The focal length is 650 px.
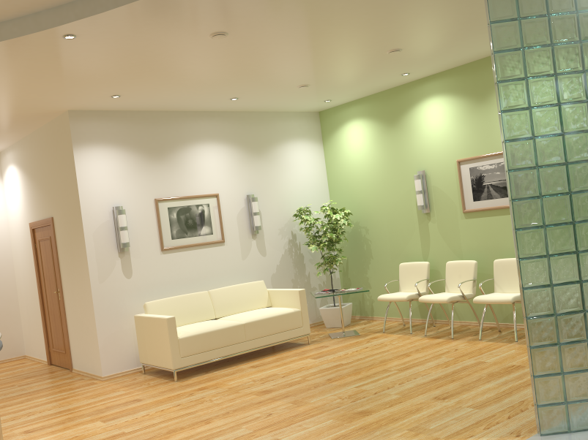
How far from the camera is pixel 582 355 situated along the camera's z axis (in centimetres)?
440

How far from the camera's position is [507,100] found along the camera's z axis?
4402mm

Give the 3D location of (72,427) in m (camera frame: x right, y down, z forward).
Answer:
(-2.05, 1.93, 5.94)

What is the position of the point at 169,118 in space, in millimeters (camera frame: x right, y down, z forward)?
(-1683, -1370, 8758)

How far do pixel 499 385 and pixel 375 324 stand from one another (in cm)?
392

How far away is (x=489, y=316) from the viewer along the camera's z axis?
835cm

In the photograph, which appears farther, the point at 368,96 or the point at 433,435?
the point at 368,96

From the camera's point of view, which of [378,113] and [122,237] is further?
[378,113]

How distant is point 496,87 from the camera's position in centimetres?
444

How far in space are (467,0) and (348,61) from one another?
6.18ft

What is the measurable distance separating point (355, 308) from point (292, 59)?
4.67 m

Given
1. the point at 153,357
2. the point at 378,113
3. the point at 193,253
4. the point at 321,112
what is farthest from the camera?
the point at 321,112

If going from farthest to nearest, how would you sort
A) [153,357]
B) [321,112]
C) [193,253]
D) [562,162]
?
[321,112], [193,253], [153,357], [562,162]

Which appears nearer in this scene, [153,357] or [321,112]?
[153,357]

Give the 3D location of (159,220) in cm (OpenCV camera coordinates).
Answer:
(-177, 1, 852)

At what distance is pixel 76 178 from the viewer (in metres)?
7.90

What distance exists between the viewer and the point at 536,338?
440cm

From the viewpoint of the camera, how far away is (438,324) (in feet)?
29.2

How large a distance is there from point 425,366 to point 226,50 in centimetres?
373

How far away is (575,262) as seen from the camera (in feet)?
14.4

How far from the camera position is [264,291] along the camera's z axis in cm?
904

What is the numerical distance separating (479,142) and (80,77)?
4.82 metres

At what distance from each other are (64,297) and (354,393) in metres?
4.58
